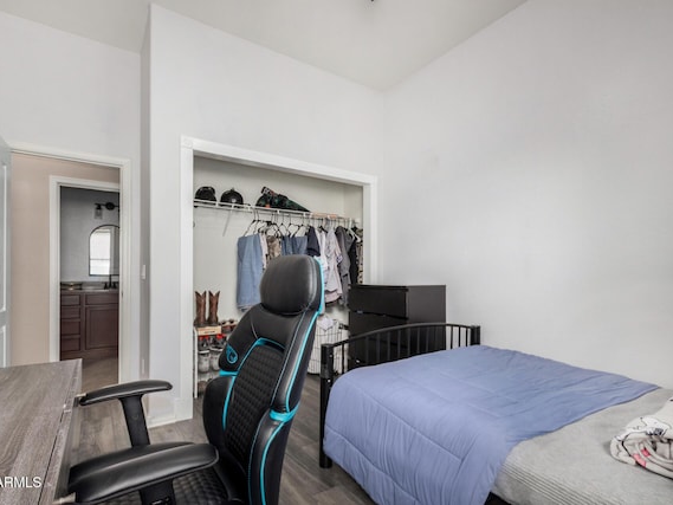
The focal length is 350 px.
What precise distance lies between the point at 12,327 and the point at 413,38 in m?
4.59

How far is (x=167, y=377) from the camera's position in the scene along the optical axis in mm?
2479

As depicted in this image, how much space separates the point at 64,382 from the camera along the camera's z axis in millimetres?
1122

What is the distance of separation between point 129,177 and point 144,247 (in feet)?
2.43

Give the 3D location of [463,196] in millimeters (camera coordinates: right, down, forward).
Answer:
(1025, -451, 2830)

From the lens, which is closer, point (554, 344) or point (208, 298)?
point (554, 344)

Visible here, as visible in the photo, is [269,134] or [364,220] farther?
[364,220]

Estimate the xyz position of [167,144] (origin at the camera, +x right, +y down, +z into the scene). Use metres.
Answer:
(-1.22, -0.78, 2.52)

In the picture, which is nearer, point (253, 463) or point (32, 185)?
point (253, 463)

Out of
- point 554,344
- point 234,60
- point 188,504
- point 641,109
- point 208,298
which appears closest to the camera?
point 188,504

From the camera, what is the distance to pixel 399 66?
10.7 ft

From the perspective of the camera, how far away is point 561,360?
2.20m

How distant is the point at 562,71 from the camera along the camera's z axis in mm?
2246

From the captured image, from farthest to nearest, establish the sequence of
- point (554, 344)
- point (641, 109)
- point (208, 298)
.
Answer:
point (208, 298)
point (554, 344)
point (641, 109)

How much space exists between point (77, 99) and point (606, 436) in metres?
3.78

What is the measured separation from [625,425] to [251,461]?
1296mm

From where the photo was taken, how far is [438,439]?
4.27 ft

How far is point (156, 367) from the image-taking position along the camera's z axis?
7.99 ft

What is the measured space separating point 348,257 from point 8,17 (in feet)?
11.0

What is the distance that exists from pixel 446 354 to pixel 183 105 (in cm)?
254

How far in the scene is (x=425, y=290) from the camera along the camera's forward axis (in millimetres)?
2714

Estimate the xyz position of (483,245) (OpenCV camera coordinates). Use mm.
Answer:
(1120, -55, 2670)

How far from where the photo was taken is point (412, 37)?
2.82 meters
